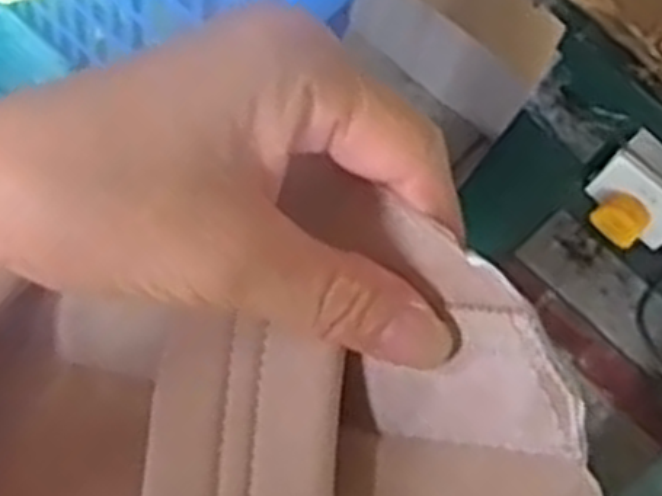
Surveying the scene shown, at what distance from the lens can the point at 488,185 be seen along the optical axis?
1.149m

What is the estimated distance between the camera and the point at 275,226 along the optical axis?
0.738ft

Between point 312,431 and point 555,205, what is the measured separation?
89.9 cm

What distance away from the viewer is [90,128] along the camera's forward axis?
0.223 metres

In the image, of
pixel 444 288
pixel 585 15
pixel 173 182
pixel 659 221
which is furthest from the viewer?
pixel 659 221

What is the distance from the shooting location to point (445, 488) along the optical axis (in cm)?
25.3

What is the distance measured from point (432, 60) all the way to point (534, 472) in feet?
3.322

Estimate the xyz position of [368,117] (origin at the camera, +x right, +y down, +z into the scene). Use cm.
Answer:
(0.8, -2.7, 23.2)

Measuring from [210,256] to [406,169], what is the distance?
0.154ft

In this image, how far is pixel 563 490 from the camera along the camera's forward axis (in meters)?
0.241

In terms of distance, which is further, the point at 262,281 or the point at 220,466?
the point at 220,466

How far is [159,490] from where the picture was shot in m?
0.262

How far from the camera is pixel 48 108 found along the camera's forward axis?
0.226 metres

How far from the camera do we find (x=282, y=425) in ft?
0.841

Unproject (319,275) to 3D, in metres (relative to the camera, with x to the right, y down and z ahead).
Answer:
(-0.002, 0.006, 0.231)

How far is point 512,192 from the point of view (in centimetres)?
113.8

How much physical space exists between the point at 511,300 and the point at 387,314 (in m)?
0.026

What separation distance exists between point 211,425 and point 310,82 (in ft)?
0.285

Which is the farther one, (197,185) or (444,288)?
(444,288)

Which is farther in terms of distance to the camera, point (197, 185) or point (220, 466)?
point (220, 466)

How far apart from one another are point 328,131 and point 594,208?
89.3cm

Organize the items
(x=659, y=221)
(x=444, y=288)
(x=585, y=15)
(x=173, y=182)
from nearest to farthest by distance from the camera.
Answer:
(x=173, y=182) < (x=444, y=288) < (x=585, y=15) < (x=659, y=221)

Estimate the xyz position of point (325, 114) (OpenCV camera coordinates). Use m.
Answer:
(-0.001, -0.027, 0.229)
